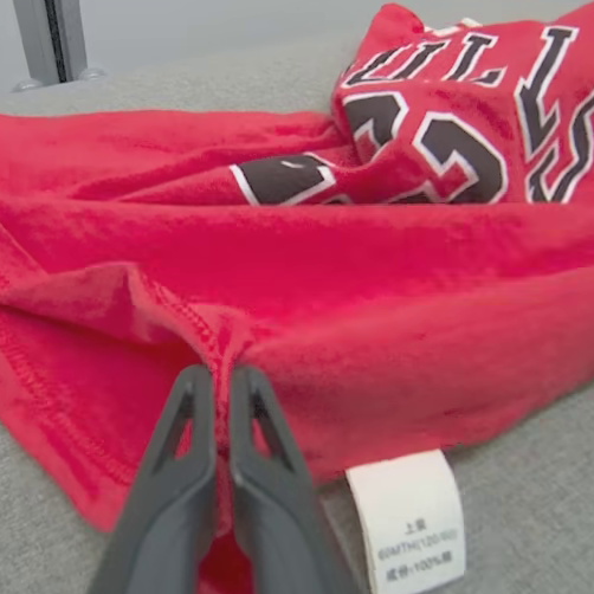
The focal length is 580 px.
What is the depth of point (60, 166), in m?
0.231
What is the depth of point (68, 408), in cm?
15.7
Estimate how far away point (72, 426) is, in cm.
15.2
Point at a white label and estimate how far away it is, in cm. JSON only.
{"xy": [407, 499], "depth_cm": 13.2}
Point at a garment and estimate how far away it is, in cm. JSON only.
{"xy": [428, 247], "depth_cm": 18.2}
